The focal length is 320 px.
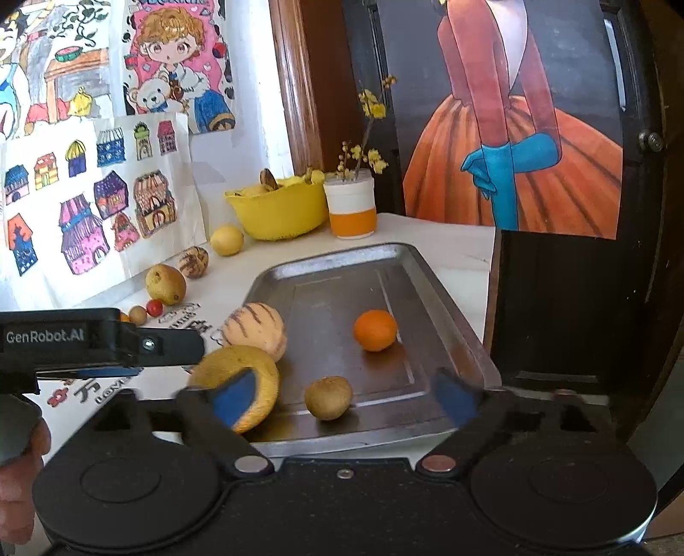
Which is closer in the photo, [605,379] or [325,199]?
[325,199]

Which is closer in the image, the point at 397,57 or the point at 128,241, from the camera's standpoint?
the point at 128,241

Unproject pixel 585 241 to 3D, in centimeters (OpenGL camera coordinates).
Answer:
(60.9, 13.6, -63.7)

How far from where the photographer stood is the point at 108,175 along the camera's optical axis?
1.146 feet

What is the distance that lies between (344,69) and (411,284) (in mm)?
650

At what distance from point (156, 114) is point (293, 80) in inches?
11.51

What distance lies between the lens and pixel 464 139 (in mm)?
665

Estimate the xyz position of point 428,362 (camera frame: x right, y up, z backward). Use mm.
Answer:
(59, -48, -222)

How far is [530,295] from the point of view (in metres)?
0.772

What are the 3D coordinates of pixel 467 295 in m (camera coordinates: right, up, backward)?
(0.120, 0.000, -0.300)

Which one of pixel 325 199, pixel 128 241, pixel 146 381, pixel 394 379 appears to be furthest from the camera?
pixel 325 199

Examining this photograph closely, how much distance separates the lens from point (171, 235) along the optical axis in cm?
47.9

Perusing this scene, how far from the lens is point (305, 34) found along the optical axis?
50.2 cm

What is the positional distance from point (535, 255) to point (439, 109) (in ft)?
1.448

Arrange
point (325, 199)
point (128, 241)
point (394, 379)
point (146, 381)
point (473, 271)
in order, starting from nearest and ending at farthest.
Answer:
1. point (394, 379)
2. point (146, 381)
3. point (473, 271)
4. point (128, 241)
5. point (325, 199)

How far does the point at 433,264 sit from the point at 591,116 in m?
0.609

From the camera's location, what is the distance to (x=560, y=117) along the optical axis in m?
0.530

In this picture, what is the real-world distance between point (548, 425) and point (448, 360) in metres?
0.158

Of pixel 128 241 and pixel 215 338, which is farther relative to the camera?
pixel 128 241

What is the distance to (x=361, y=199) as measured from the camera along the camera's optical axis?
1.587ft

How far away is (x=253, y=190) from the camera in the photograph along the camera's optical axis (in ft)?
1.652

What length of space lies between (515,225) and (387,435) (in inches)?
28.66

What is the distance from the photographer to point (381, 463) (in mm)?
57
